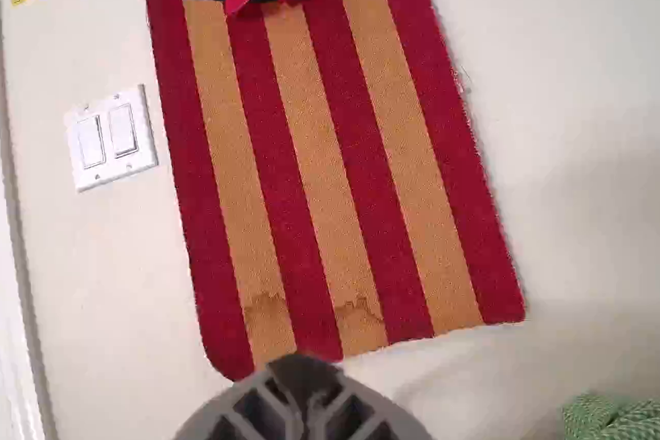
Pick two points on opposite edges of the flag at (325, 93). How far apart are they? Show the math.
Physical size ≈ 34.2 cm
Endpoints: (168, 142), (449, 56)
Size in pixels = √((449 − 168)² + (142 − 56)²) = 294 px
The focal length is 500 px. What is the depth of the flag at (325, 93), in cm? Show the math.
Distance = focal length × physical size / size in pixels = 500 × 34.2 / 294 = 58.2 cm
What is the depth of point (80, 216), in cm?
62.5
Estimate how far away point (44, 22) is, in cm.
67.5
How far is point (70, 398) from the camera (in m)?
0.599
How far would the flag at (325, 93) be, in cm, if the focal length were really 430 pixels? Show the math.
Distance = focal length × physical size / size in pixels = 430 × 34.2 / 294 = 50.0 cm
